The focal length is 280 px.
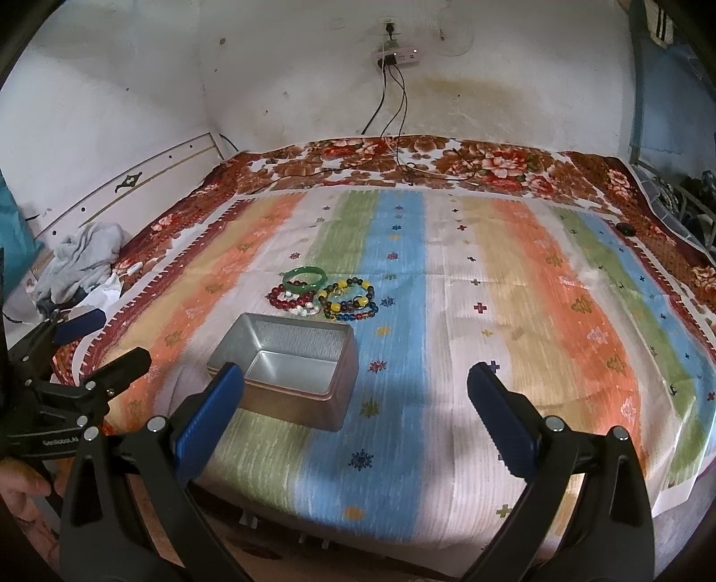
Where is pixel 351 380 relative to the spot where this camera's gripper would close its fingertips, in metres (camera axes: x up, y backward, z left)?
(-0.062, -0.158, 0.008)

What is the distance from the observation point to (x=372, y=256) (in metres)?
0.505

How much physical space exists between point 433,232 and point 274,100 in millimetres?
1063

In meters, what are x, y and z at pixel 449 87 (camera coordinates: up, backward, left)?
(0.824, -0.853, -0.375)

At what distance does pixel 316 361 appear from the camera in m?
0.331

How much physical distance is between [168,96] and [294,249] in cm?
114.4

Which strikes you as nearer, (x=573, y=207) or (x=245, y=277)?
(x=245, y=277)

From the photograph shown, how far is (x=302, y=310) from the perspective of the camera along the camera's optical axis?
411mm

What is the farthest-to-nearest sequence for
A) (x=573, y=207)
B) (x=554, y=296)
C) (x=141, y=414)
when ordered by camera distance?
(x=573, y=207) → (x=554, y=296) → (x=141, y=414)

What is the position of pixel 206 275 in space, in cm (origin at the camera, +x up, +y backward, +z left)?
(3.1, -51.2, 31.5)

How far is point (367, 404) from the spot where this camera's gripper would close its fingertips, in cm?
17.2

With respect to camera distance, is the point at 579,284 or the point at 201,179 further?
the point at 201,179

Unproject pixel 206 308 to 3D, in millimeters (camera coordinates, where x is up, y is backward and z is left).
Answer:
(-32, -425, 264)

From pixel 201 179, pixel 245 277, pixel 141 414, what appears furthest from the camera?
pixel 201 179

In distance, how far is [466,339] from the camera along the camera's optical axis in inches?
13.08

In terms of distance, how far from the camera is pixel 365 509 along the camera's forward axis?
7.63 inches

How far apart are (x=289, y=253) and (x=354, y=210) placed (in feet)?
0.732

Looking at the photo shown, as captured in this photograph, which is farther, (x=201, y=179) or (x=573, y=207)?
(x=201, y=179)

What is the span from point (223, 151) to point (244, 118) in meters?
0.213

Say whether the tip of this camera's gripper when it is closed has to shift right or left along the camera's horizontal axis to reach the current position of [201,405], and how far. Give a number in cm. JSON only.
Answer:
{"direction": "left", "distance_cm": 5.3}

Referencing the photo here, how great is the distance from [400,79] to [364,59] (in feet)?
0.578

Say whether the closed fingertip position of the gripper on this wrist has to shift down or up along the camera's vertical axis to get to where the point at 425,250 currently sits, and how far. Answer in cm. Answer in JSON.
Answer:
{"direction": "up", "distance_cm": 11.1}

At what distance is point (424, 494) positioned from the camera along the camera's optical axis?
7.65 inches

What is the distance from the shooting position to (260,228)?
25.38 inches

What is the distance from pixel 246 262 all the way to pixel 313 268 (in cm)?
15.6

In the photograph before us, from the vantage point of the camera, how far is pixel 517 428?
6.7 cm

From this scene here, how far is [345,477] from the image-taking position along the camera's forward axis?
0.707 ft
